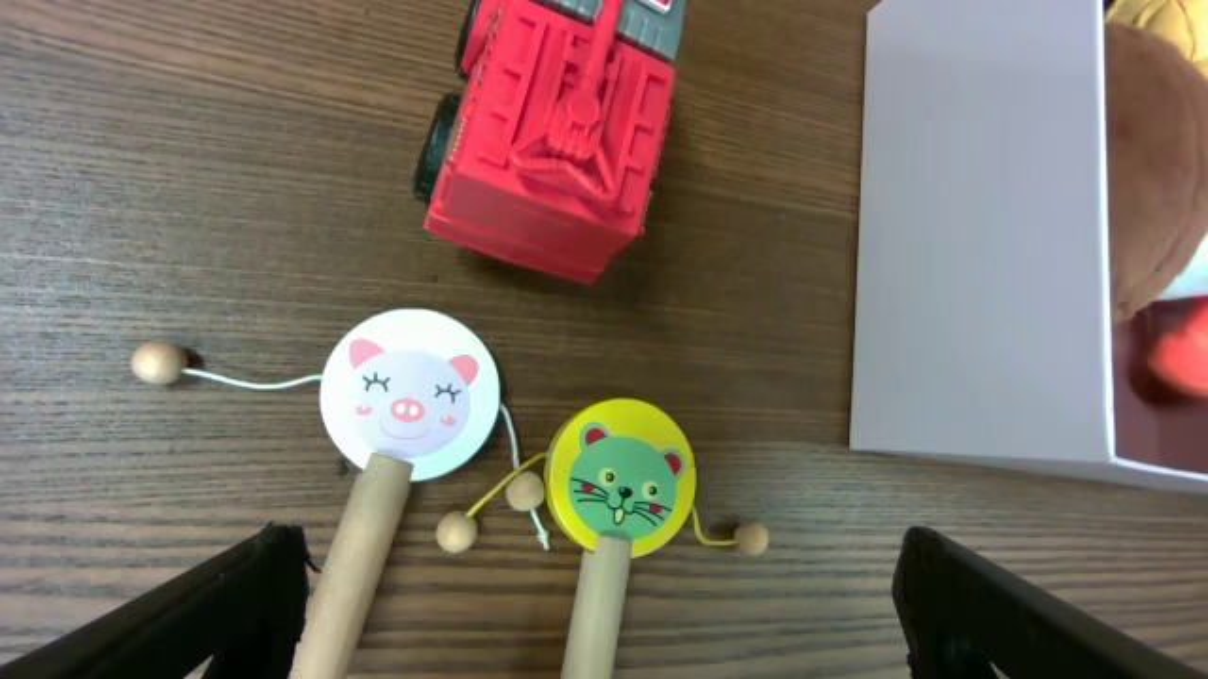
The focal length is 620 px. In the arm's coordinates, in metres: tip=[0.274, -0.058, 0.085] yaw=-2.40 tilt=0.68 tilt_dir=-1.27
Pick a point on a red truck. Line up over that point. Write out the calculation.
Red truck: at (542, 144)
Going straight down, the gripper lands at: (496, 496)
Offset right in the image: about -0.005 m (measured parallel to the ground, though from here the point appears right of the landing spot)
Offset up in the image: about 0.082 m
Image right, in the arm's axes = (cos(yaw), sin(yaw)) = (cos(-2.40), sin(-2.40)) = (-0.737, -0.675)
Image up, in the arm's axes = (-sin(yaw), cos(yaw)) = (0.675, -0.737)
Move = offset right * image right + offset up * image up = -0.005 * (-0.737, -0.675) + 0.082 * (0.675, -0.737) = (0.059, -0.057) m
Goal = tip + move = (0.274, -0.058) + (0.059, -0.057) = (0.333, -0.115) m
Length of the move = sqrt(0.059^2 + (-0.057)^2) = 0.082 m
Already lined up (within 0.02 m)? 0.082 >= 0.02, so no
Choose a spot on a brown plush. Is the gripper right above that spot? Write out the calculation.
Brown plush: at (1156, 82)
Going straight down, the gripper lands at: (496, 496)
Offset right in the image: about 0.181 m
Offset up in the image: about 0.127 m
Image right, in the arm's axes = (cos(yaw), sin(yaw)) = (cos(-2.40), sin(-2.40)) = (-0.737, -0.675)
Image up, in the arm's axes = (-sin(yaw), cos(yaw)) = (0.675, -0.737)
Move = offset right * image right + offset up * image up = 0.181 * (-0.737, -0.675) + 0.127 * (0.675, -0.737) = (-0.048, -0.216) m
Goal = tip + move = (0.274, -0.058) + (-0.048, -0.216) = (0.226, -0.274) m
Length of the move = sqrt((-0.048)^2 + (-0.216)^2) = 0.221 m
Lined up (within 0.02 m)? 0.221 >= 0.02, so no
